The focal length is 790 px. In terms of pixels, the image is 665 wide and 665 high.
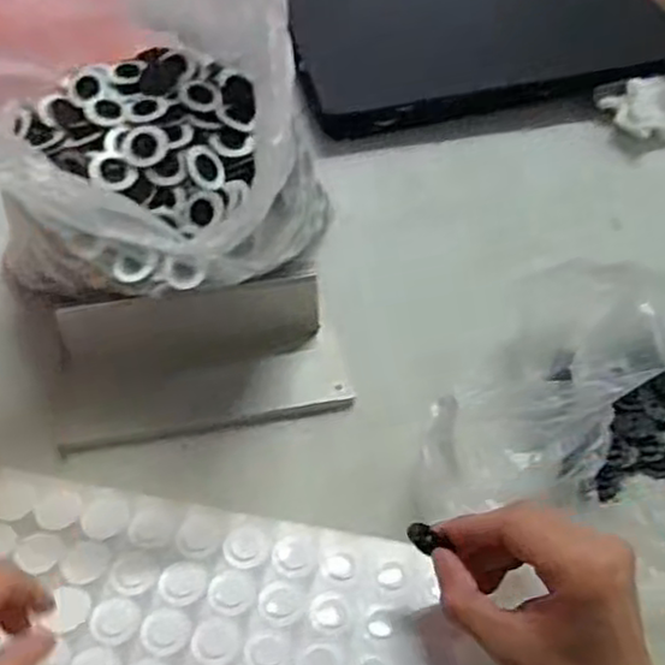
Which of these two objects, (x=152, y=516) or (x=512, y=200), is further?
(x=512, y=200)

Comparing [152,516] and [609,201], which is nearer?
[152,516]

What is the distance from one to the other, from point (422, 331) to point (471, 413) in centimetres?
11.2

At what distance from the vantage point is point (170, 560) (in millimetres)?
443

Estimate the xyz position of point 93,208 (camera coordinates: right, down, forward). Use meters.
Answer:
(-0.108, -0.055, 0.371)

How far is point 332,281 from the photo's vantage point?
2.023ft

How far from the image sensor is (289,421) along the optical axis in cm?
54.2

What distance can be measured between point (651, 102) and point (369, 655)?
0.568m

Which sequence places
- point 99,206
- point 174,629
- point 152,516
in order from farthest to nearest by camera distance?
point 152,516 → point 174,629 → point 99,206

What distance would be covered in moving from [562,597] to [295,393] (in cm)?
25.4

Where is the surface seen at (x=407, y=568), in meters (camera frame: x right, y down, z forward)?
(0.042, 0.133, 0.436)

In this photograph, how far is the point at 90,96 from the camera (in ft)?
1.686

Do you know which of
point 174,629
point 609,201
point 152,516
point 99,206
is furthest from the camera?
point 609,201

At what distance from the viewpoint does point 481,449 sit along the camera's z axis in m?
0.477

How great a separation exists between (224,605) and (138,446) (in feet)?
0.489

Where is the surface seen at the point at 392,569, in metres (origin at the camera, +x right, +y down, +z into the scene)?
(0.034, 0.135, 0.437)

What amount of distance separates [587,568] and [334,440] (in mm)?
207

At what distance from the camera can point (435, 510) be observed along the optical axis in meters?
0.472

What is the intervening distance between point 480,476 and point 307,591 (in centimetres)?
12.5

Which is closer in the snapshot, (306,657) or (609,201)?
(306,657)

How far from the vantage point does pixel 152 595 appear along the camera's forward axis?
42.8 centimetres

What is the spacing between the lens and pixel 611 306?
521 millimetres

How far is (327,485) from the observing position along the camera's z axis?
498 mm
